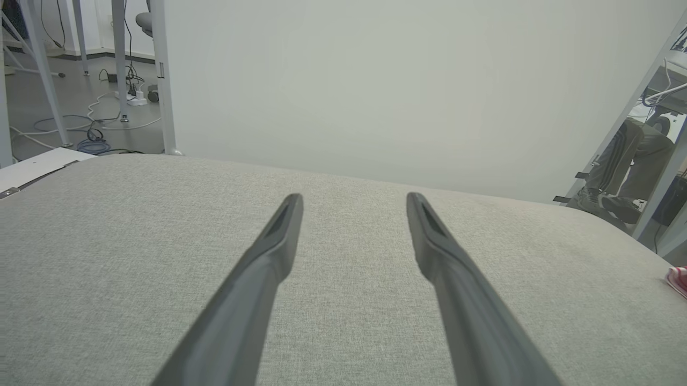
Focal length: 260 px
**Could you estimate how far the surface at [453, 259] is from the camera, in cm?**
7.3 cm

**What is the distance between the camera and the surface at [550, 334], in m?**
0.253 m

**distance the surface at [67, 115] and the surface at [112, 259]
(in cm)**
163.6 cm

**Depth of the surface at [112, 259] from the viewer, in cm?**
23.4 cm

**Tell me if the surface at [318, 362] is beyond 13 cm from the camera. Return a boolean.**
True

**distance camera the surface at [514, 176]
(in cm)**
77.6 cm

